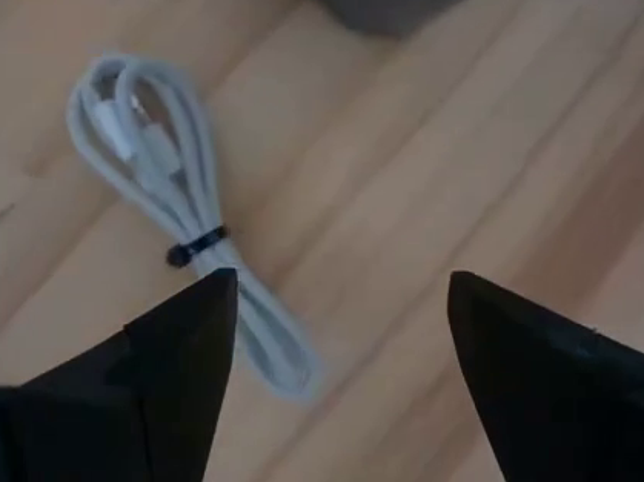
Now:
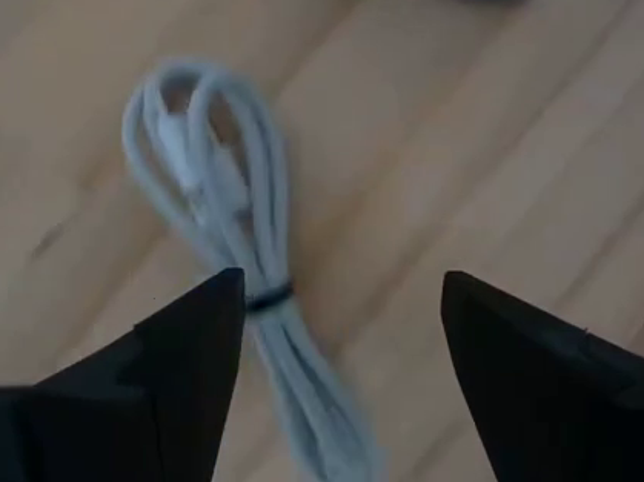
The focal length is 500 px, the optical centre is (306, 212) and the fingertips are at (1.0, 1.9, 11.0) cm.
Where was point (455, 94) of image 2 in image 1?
[352, 107]
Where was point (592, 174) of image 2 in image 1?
[464, 170]
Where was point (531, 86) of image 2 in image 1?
[412, 103]
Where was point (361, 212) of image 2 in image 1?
[280, 190]
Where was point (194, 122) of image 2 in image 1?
[122, 100]
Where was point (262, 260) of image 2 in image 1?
[196, 210]
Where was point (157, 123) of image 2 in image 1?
[94, 107]
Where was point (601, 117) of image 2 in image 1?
[471, 127]
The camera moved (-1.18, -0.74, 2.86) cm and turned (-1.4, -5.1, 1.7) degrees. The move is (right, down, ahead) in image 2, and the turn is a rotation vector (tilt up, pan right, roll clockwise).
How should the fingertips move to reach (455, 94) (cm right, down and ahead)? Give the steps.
Match in image 1: (352, 107)
Lens distortion: small
Corrected for the turn = (352, 107) rotated by (1.4, 5.1, -1.7) degrees = (394, 91)
Disparity in x = 394 - 455 = -61 px
Pixels from centre = 394 - 306 = 88 px
Depth = (focal length * move right - pixels from centre * move ahead) / disparity = (500 * (-1.18) - 88 * 2.86) / (-61) = (-590 - 251.68) / (-61) = -841.68 / (-61) = 13.8 cm
Right of the camera = (x - centre x) * depth / focal length = (455 - 306) * 13.8 / 500 = 4.1 cm
Down from the camera = (y - centre y) * depth / focal length = (94 - 212) * 13.8 / 500 = -3.3 cm
From the fingertips = (right, down, depth) - fingertips = (4.1, -3.3, 13.8) - (1.0, 1.9, 11.0) = (3.1, -5.2, 2.8) cm
Between the fingers? no
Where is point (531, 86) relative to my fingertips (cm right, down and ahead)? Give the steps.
Match in image 1: (412, 103)
Lens distortion: small
Corrected for the turn = (412, 103) rotated by (1.4, 5.1, -1.7) degrees = (457, 84)
Disparity in x = 457 - 531 = -74 px
Pixels from centre = 457 - 306 = 151 px
Depth = (focal length * move right - pixels from centre * move ahead) / disparity = (500 * (-1.18) - 151 * 2.86) / (-74) = (-590 - 431.86) / (-74) = -1021.86 / (-74) = 13.8 cm
Right of the camera = (x - centre x) * depth / focal length = (531 - 306) * 13.8 / 500 = 6.2 cm
Down from the camera = (y - centre y) * depth / focal length = (86 - 212) * 13.8 / 500 = -3.5 cm
From the fingertips = (right, down, depth) - fingertips = (6.2, -3.5, 13.8) - (1.0, 1.9, 11.0) = (5.2, -5.4, 2.8) cm
Between the fingers? no
